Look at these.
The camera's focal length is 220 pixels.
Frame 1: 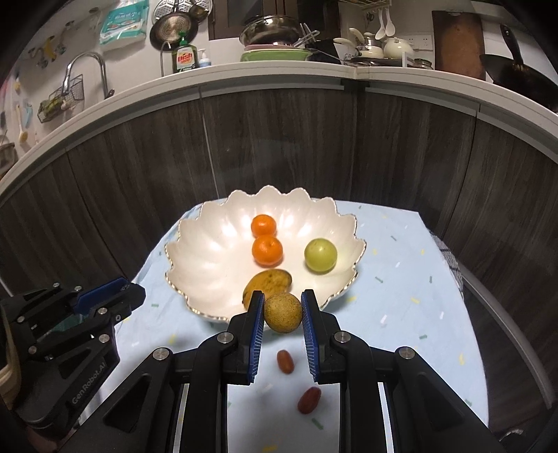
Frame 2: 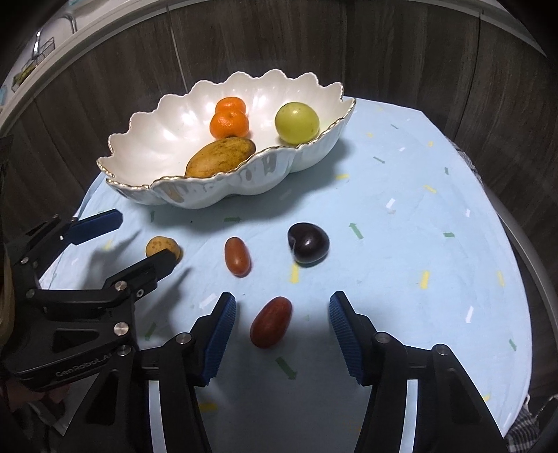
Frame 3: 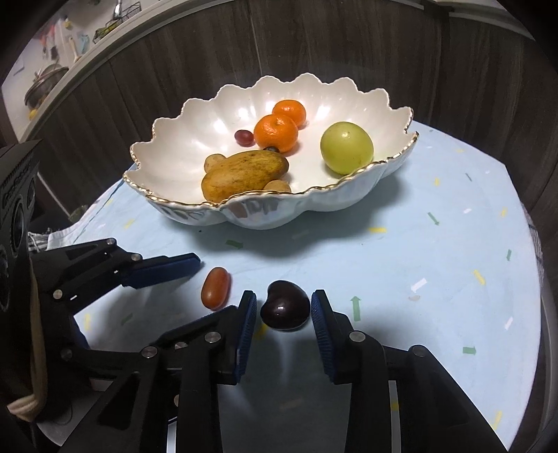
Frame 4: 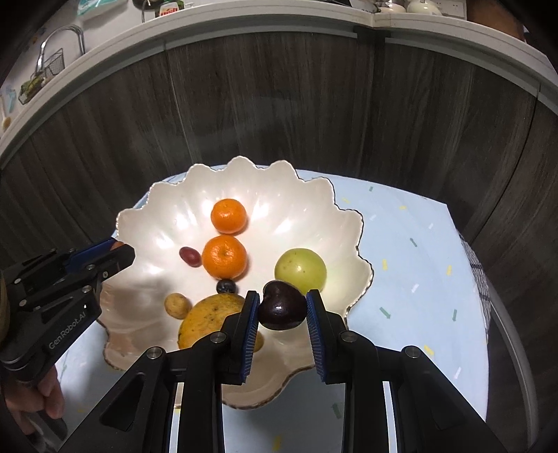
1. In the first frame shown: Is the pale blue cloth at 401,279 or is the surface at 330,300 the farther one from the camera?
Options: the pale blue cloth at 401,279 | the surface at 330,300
the pale blue cloth at 401,279
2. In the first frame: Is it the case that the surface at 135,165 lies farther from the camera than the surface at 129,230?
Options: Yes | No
No
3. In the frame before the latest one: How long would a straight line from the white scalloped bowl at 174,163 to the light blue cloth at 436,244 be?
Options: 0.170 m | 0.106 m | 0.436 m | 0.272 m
0.272 m
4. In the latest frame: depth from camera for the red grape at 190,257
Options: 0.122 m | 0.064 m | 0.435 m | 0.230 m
0.230 m
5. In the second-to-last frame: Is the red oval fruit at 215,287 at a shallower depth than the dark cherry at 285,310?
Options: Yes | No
No
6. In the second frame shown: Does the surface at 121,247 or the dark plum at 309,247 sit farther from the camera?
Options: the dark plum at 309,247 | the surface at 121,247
the surface at 121,247
